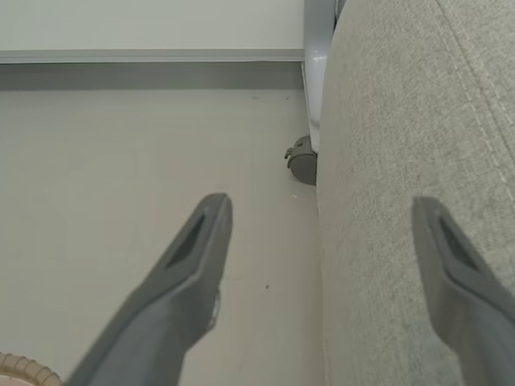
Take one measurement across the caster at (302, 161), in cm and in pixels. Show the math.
Actual span ≈ 5.5 cm
Edges: (294, 144), (313, 184)
Span in pixels = √((313 − 294)² + (184 − 144)²) = 44 px
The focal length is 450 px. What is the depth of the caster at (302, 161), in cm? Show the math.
Depth = focal length × actual span / span in pixels = 450 × 5.5 / 44 = 56.2 cm
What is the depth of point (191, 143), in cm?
61.5
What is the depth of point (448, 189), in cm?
14.9
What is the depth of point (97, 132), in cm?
62.4
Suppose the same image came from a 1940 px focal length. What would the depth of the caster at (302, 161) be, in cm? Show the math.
Depth = focal length × actual span / span in pixels = 1940 × 5.5 / 44 = 242.5 cm
